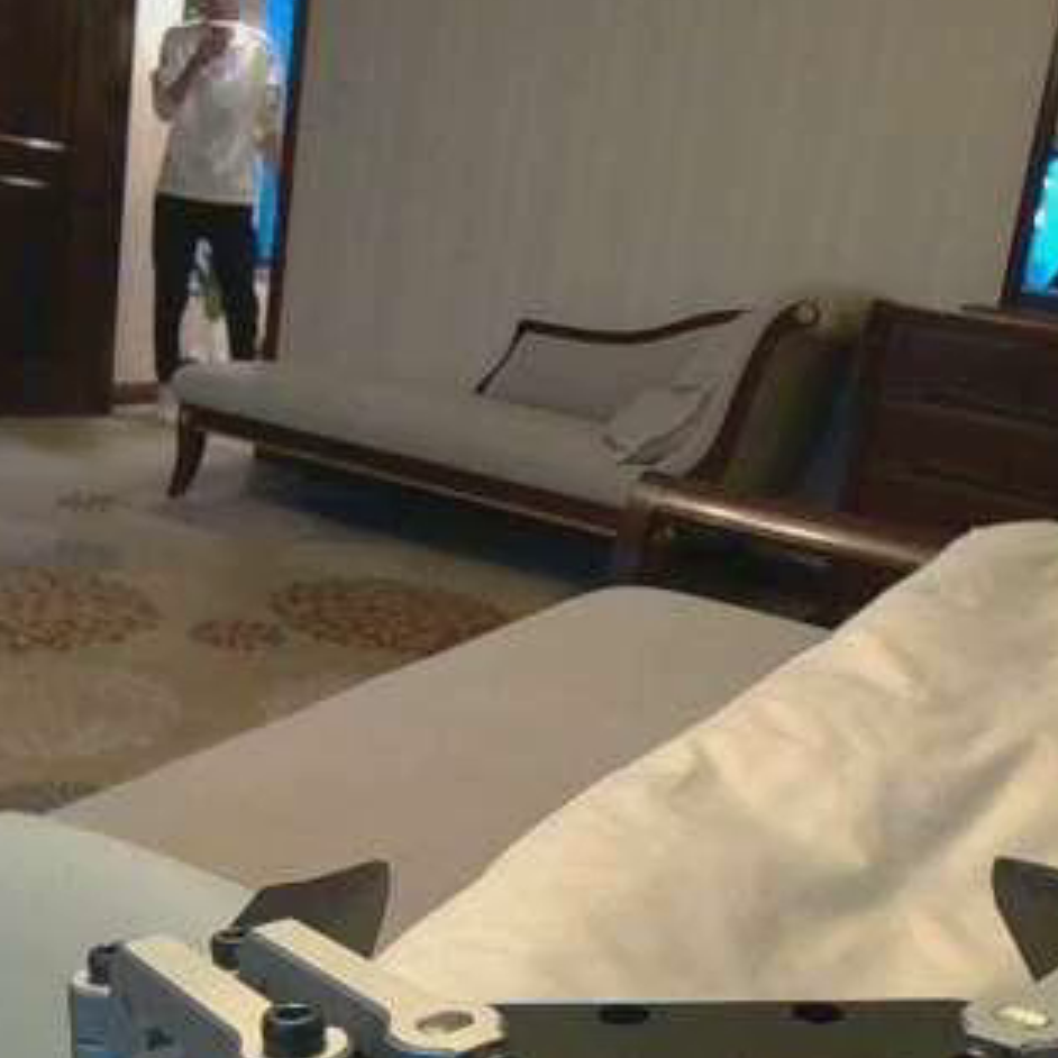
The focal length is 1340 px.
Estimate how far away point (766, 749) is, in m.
0.72
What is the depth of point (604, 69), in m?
3.90
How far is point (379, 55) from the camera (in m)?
4.18
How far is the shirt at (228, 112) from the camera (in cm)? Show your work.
Actual size ≈ 38.8 cm
Edge pixels: (156, 112), (277, 112)
Size in the image = 277 - 156 = 121 px
Distance from the camera = focal length · actual size / size in the image = 1340 · 38.8 / 121 = 429.7 cm
